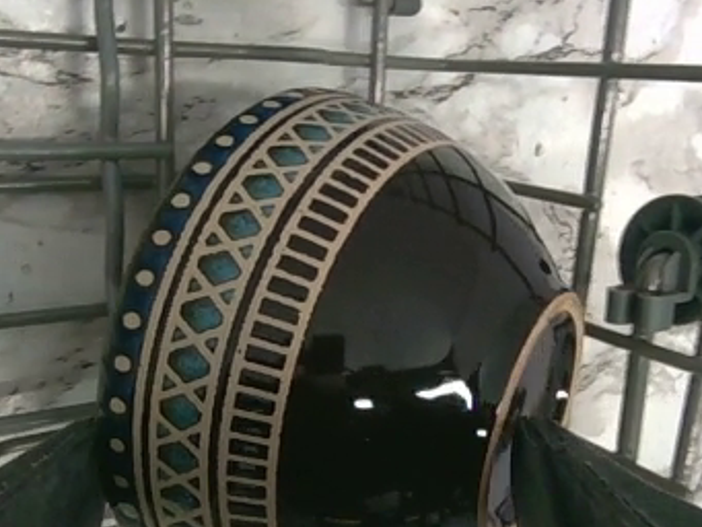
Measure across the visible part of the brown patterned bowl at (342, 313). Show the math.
True span ≈ 6.6 cm
Opposite edges: (123, 288), (508, 423)
Apparent span = √((508 - 123)² + (423 - 288)²) = 408 px
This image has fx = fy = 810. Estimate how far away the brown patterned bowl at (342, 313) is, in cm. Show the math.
Distance from the camera = focal length · true span / apparent span = 810 · 6.6 / 408 = 13.1 cm
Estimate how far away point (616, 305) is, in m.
0.180
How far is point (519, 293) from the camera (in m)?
0.138
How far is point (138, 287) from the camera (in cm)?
12.9
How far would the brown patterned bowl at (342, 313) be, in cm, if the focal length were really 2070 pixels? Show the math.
Distance from the camera = focal length · true span / apparent span = 2070 · 6.6 / 408 = 33.5 cm
